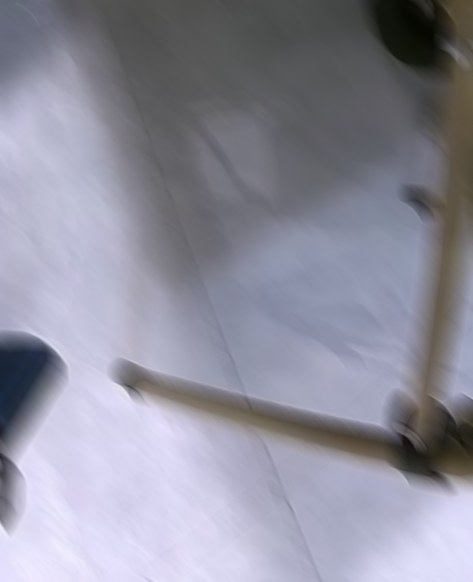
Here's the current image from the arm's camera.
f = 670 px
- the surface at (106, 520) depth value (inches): 22.6
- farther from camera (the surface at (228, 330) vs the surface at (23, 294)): surface at (228, 330)
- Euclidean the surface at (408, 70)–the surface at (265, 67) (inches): 9.4
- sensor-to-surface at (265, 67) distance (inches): 25.4
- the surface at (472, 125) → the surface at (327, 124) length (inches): 19.3
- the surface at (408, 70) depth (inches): 30.9
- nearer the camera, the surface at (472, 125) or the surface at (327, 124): surface at (472, 125)
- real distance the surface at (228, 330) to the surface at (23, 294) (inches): 8.1
